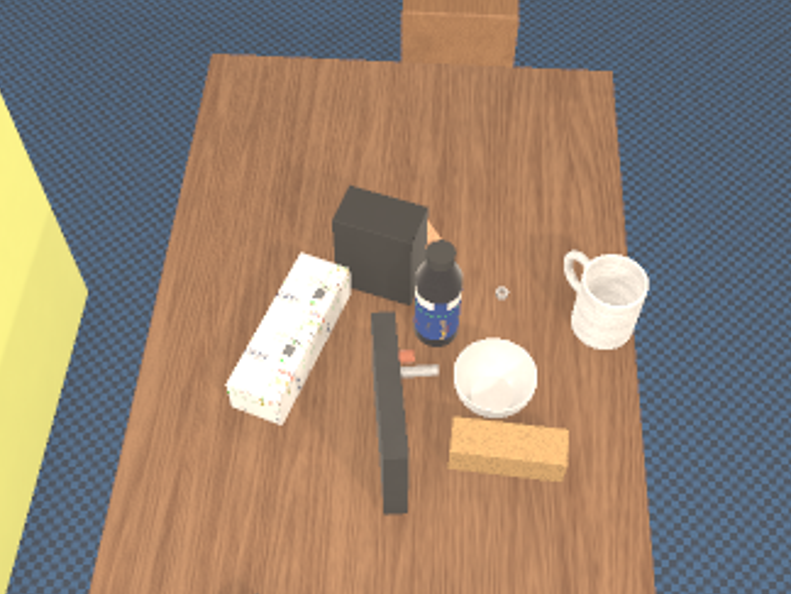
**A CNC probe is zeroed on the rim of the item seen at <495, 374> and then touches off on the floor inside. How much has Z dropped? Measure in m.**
0.043 metres.

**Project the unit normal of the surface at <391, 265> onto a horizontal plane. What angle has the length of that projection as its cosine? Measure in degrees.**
0 degrees.

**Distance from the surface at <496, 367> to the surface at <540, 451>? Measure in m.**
0.122 metres.

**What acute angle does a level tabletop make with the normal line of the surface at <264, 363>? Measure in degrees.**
90 degrees.

